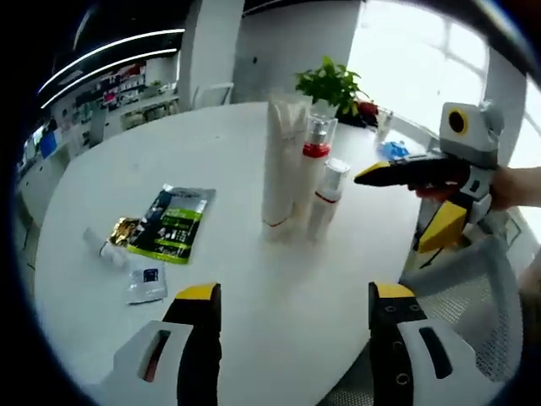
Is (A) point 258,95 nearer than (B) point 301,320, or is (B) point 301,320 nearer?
(B) point 301,320

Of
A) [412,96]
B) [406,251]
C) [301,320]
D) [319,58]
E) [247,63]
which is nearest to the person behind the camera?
[301,320]

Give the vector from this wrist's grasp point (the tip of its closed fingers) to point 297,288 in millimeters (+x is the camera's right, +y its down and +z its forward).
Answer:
(13, 46, 79)

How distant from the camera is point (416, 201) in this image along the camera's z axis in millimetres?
409

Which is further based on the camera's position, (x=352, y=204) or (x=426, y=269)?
(x=352, y=204)

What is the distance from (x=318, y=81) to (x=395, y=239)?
2.767 feet

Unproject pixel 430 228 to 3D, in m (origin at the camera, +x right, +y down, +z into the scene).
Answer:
(0.096, 0.014, 0.092)

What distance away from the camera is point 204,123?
0.625m

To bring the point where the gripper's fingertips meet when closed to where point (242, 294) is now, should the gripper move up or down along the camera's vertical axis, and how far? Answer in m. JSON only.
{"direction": "down", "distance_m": 0.049}

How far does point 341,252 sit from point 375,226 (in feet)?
0.349

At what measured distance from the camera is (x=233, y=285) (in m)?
0.192

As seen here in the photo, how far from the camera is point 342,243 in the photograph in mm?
267

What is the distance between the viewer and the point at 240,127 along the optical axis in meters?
0.612

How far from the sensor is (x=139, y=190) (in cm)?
28.0

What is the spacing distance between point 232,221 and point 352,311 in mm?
214

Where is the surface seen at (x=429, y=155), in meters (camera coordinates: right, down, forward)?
(0.174, -0.066, 0.162)

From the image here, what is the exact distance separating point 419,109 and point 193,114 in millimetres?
2223

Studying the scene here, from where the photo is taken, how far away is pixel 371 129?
1001 millimetres

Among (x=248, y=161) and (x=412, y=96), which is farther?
(x=412, y=96)

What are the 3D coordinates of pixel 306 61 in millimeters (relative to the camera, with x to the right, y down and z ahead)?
(253, -2045, 1861)

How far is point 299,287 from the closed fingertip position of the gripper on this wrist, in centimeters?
9.3

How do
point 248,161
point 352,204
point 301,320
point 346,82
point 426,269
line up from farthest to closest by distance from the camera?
point 346,82
point 248,161
point 352,204
point 426,269
point 301,320

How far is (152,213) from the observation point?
243 millimetres

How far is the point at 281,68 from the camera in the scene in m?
2.073

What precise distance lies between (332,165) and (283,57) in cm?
282.0

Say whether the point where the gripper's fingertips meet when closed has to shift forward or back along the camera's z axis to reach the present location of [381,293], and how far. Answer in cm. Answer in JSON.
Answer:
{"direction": "back", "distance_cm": 4.1}

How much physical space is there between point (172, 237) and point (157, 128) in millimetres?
666
